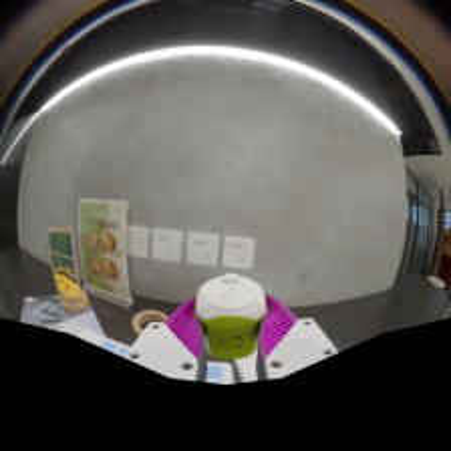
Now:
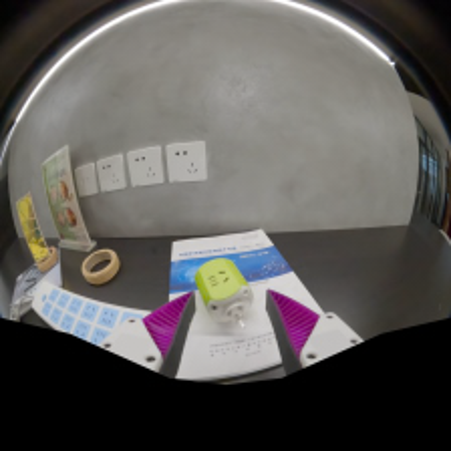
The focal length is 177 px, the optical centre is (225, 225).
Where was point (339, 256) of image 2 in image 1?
[336, 321]
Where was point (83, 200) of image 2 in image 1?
[129, 259]
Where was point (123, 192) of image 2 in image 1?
[176, 265]
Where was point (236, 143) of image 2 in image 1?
[275, 244]
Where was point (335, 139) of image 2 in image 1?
[340, 238]
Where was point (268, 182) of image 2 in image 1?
[292, 272]
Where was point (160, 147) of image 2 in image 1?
[218, 237]
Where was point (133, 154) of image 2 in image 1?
[194, 236]
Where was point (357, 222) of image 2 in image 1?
[349, 295]
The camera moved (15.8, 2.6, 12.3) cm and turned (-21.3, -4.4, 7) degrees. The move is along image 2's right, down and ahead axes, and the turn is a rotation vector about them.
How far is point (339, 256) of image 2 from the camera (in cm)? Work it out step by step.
In image 1: (336, 321)
Lens distortion: too large to triangulate
Depth ~ 34.1 cm
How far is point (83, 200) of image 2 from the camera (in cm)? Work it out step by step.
In image 1: (129, 259)
Lens distortion: too large to triangulate
Depth ~ 38.7 cm
